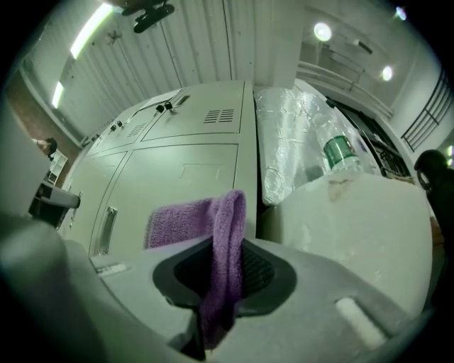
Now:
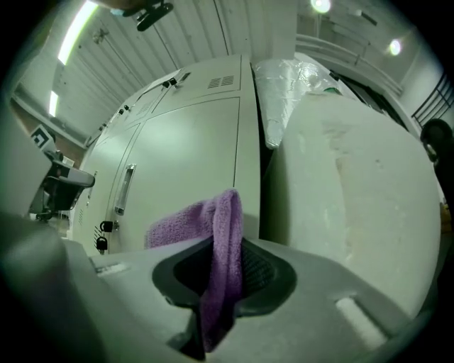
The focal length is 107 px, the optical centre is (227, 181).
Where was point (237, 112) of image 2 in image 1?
[233, 167]
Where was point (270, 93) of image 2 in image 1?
[270, 132]
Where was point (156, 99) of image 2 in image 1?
[148, 124]
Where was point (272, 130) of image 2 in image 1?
[269, 182]
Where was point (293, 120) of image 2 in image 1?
[298, 198]
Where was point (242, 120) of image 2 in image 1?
[239, 181]
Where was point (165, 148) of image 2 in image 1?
[149, 200]
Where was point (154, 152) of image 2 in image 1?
[138, 201]
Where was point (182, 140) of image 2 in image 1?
[168, 196]
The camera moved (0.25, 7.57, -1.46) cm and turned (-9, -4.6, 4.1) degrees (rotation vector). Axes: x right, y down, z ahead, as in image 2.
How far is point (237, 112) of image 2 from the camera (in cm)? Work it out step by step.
Same point in image 1: (233, 167)
Lens distortion: too large to triangulate
Estimated depth ≈ 17.1 cm
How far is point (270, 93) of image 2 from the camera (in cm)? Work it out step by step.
Same point in image 1: (270, 132)
Lens distortion: too large to triangulate
Estimated depth ≈ 26.6 cm
